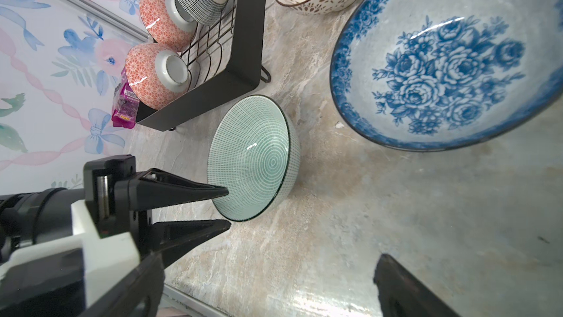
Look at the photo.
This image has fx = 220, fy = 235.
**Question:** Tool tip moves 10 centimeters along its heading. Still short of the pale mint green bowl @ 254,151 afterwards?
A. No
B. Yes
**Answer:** B

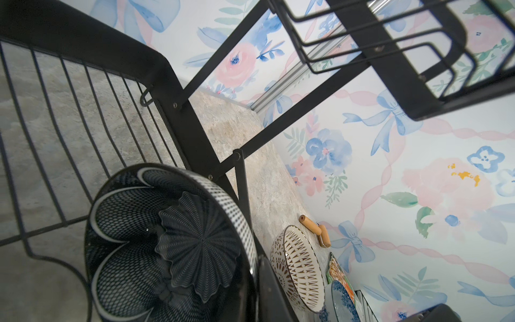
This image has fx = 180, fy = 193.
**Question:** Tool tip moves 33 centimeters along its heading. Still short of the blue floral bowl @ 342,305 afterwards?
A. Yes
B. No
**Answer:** B

